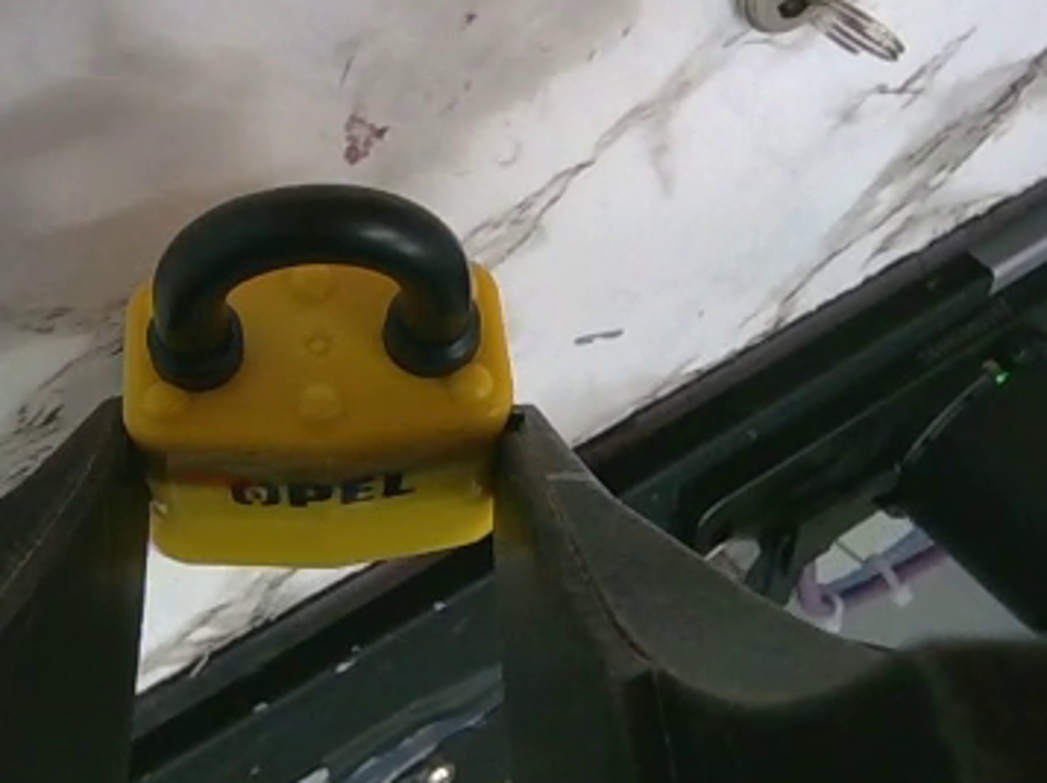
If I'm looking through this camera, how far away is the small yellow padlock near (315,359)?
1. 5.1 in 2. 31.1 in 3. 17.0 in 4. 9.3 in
1. 5.1 in

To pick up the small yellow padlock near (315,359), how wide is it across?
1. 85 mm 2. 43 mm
2. 43 mm

